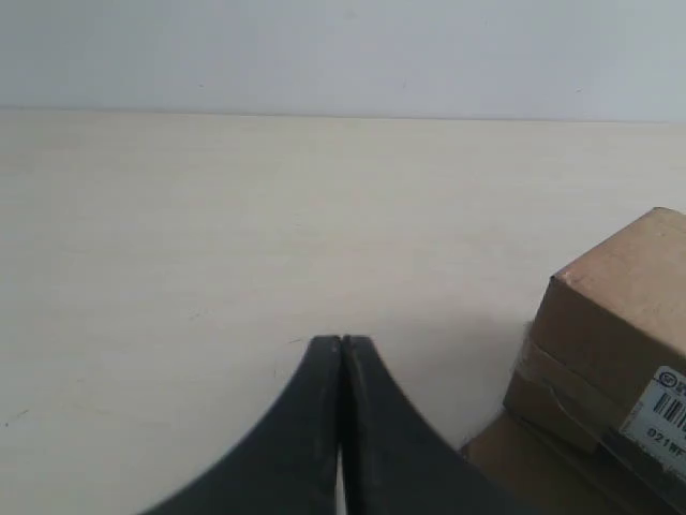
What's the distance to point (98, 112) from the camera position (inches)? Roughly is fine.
around 24 in
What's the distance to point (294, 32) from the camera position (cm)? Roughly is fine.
around 61 cm
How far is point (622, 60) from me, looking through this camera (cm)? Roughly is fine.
around 70 cm
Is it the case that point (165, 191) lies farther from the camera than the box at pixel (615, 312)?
yep
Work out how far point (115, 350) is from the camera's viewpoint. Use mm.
around 338 mm
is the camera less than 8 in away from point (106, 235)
nope
